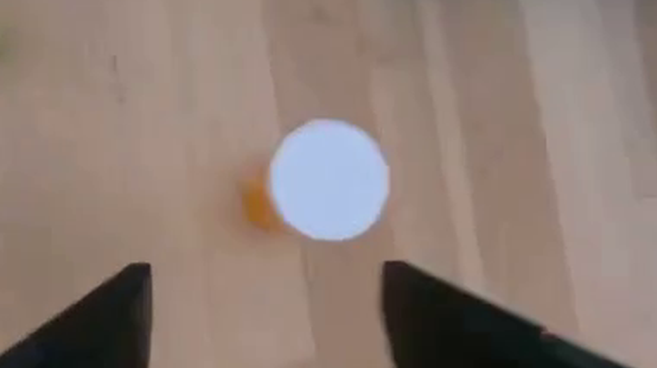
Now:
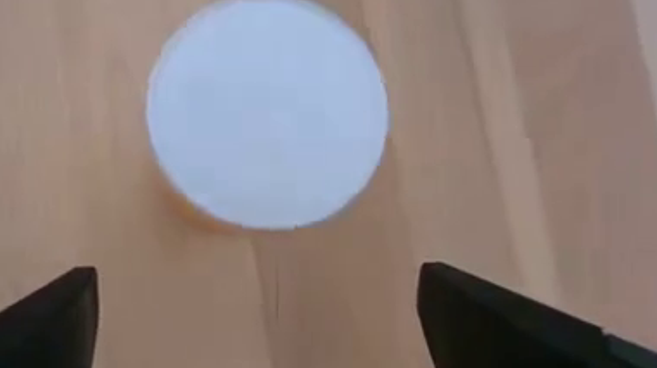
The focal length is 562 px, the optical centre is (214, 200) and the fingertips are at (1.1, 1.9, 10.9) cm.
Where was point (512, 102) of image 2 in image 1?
[460, 156]
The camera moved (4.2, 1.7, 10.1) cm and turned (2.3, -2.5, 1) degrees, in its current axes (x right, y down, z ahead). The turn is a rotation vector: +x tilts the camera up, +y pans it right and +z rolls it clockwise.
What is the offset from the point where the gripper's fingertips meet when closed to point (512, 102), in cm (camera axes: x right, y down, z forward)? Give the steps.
In image 1: (460, 156)
Lens distortion: small
With the camera's turn undone = (460, 156) rotated by (-2.3, 2.5, -1) degrees = (489, 173)
Disparity in y = 173 - 102 = 71 px
Pixels from centre = 173 - 200 = -27 px
Depth = (focal length × move down - pixels from centre × move ahead) / disparity = (562 × 1.7 - (-27) × 10.1) / 71 = (955.4 - (-272.7)) / 71 = 1228.1 / 71 = 17.3 cm
Right of the camera = (x - centre x) × depth / focal length = (512 - 214) × 17.3 / 562 = 9.2 cm
Down from the camera = (y - centre y) × depth / focal length = (102 - 200) × 17.3 / 562 = -3.0 cm
Offset = (right, down, depth) - fingertips = (9.2, -3.0, 17.3) - (1.1, 1.9, 10.9) = (8.1, -4.9, 6.4) cm
Would the fingertips close on that exact spot? no
